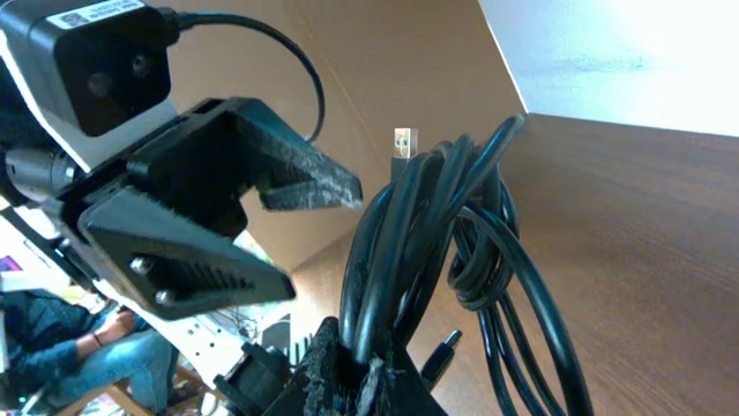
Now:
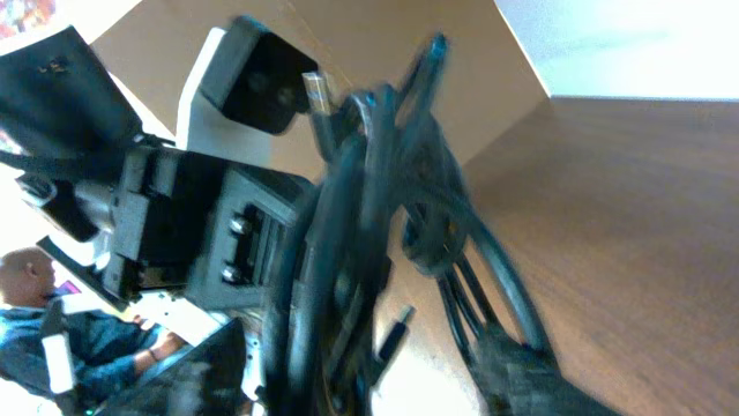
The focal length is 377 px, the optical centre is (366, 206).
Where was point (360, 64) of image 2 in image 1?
[351, 58]
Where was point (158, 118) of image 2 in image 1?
hidden
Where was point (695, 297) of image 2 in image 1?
[654, 312]
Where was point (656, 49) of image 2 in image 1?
[635, 77]
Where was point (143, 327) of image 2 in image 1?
[92, 311]
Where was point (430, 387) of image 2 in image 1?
hidden
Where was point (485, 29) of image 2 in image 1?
[476, 39]
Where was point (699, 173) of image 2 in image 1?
[664, 198]
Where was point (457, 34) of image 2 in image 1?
[449, 40]
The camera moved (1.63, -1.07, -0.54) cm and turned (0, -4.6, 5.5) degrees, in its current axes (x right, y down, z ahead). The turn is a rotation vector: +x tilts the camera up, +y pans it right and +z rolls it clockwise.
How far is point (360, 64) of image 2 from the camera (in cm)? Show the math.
In image 1: (351, 58)
Lens distortion: small
With the camera's turn undone = (351, 58) rotated by (0, 4.6, -5.5) degrees = (367, 59)
Disparity in x = 367 - 360 = 7 px, too small to triangulate
Depth by eye ≈ 91.6 cm
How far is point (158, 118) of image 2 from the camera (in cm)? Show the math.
In image 1: hidden, so can't triangulate
Depth by eye ≈ 84.9 cm
